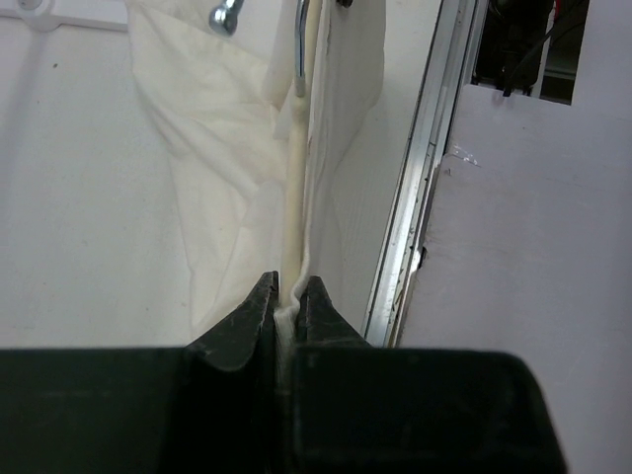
Give the depth of point (572,75) relative to the camera.
Options: 0.19 meters | 0.29 meters | 0.45 meters | 0.12 meters
=> 0.45 meters
Relative to the camera, is point (490,280) farther off than point (28,159)?
Options: Yes | No
=> No
I want to know how far point (586,143) is from the camera.
Options: 0.26 meters | 0.43 meters
=> 0.43 meters
